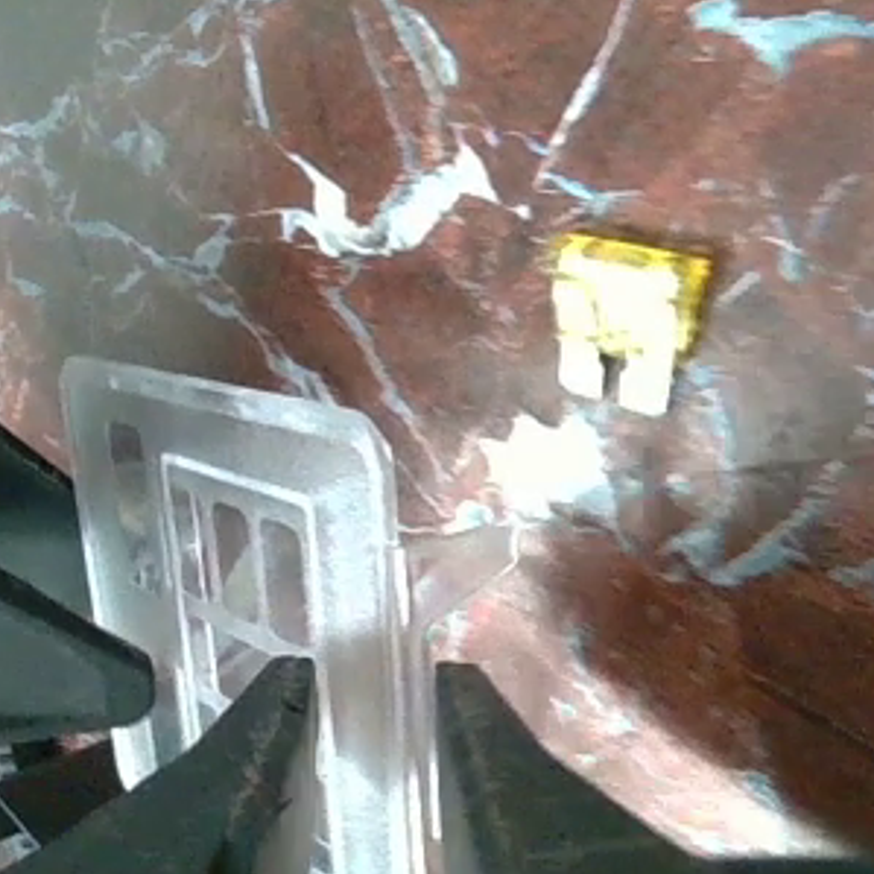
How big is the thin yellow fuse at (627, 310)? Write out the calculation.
Actual size ~ 1.8 cm
Opposite edges: (615, 397), (637, 244)
Size in the image = sqrt((637 - 615)**2 + (397 - 244)**2) = 155 px
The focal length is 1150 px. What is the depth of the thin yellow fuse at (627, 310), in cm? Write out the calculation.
Distance = focal length * actual size / size in the image = 1150 * 1.8 / 155 = 13.4 cm
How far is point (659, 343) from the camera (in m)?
0.128
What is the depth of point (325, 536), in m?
0.144
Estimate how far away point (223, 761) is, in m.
0.102
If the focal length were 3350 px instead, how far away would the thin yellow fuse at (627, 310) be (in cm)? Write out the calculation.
Distance = focal length * actual size / size in the image = 3350 * 1.8 / 155 = 38.9 cm
